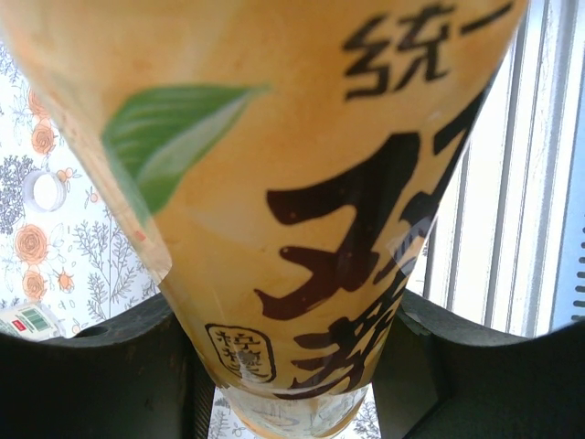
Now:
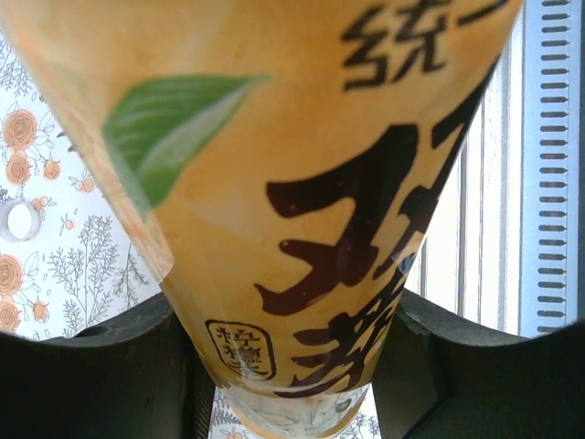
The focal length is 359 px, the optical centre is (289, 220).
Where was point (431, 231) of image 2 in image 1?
[466, 227]
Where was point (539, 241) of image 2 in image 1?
[581, 244]
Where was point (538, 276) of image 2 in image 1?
[577, 280]
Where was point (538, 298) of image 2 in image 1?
[574, 303]
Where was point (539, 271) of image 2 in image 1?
[578, 274]
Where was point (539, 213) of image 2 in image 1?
out of view
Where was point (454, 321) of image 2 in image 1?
on the gripper
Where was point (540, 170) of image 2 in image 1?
out of view
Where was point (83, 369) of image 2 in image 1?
on the gripper
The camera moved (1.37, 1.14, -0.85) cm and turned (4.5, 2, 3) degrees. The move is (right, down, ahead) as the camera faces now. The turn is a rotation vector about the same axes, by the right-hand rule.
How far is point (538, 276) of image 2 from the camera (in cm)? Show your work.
Match in image 1: (577, 280)
Lens distortion: small
With the camera's turn undone = (577, 280) rotated by (-4.5, -2, -3) degrees = (564, 293)
Parallax in x = 564 − 538 = 26 px
Pixels from centre = 564 − 289 = 275 px
Depth = (focal length × move right − pixels from centre × move ahead) / parallax = (359 × 1.37 − 275 × (-0.85)) / 26 = (491.83 − (-233.75)) / 26 = 725.58 / 26 = 27.9 cm
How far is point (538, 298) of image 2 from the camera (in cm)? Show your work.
Match in image 1: (574, 303)
Lens distortion: small
With the camera's turn undone = (574, 303) rotated by (-4.5, -2, -3) degrees = (564, 316)
Parallax in x = 564 − 538 = 26 px
Pixels from centre = 564 − 289 = 275 px
Depth = (focal length × move right − pixels from centre × move ahead) / parallax = (359 × 1.37 − 275 × (-0.85)) / 26 = (491.83 − (-233.75)) / 26 = 725.58 / 26 = 27.9 cm
